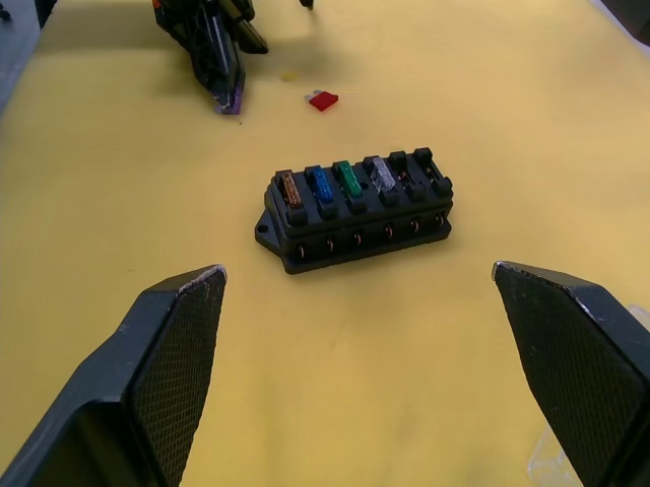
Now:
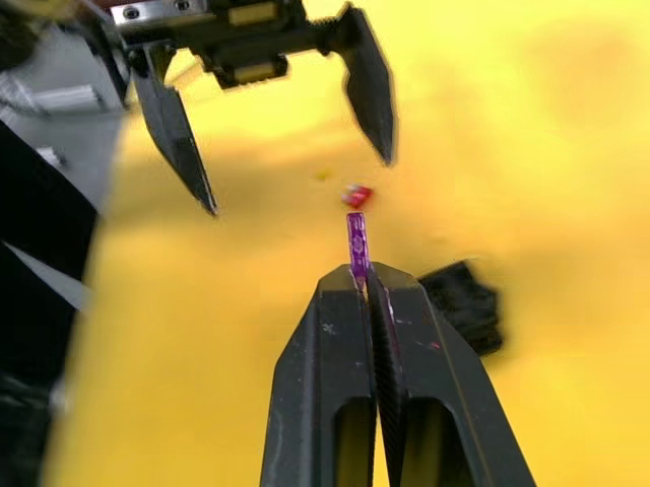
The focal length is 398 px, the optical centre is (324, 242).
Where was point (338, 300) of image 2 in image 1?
on the gripper
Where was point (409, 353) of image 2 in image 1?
on the gripper
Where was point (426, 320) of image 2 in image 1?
on the gripper
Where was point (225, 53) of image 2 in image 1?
out of view
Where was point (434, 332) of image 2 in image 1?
on the gripper
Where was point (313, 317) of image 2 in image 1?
on the gripper
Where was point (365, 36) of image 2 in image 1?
out of view
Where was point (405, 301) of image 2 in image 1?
on the gripper
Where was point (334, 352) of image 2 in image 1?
on the gripper
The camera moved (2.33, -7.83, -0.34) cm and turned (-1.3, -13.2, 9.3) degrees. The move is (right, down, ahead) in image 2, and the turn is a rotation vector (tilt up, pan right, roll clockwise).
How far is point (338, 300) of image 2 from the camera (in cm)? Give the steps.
In image 1: it moves with the camera, so can't triangulate
Depth ≈ 7.3 cm
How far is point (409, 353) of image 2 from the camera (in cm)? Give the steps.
In image 1: it moves with the camera, so can't triangulate
Depth ≈ 6.3 cm
